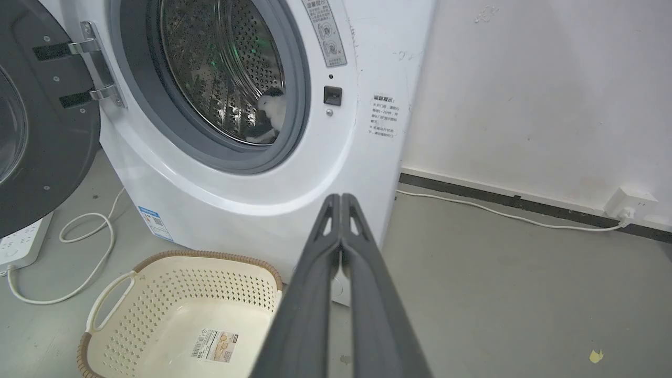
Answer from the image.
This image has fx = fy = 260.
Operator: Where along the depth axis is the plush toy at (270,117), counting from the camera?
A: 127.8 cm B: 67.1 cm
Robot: B
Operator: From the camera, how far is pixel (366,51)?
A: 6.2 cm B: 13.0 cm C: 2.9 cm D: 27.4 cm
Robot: D
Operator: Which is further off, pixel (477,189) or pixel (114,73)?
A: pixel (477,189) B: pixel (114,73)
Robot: A
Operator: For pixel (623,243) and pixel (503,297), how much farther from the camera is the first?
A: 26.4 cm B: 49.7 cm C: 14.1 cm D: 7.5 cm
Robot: C
